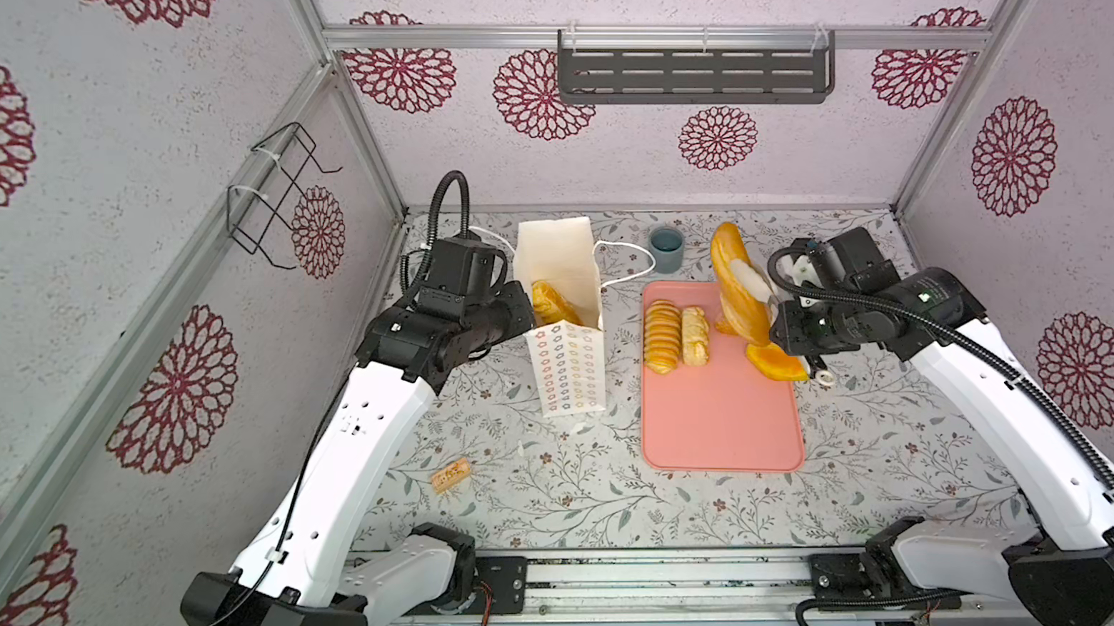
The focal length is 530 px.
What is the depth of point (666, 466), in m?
0.858
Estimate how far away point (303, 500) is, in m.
0.408
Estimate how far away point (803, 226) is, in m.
1.214
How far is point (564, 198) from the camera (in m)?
1.269
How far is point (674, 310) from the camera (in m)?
1.017
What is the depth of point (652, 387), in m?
0.949
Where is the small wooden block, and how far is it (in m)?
(460, 470), 0.846 m
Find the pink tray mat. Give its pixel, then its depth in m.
(720, 413), 0.897 m
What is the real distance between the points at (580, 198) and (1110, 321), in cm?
97.7
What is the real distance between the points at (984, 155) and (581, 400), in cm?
88.6
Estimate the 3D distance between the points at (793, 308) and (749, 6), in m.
0.576
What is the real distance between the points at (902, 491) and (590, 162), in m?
0.856
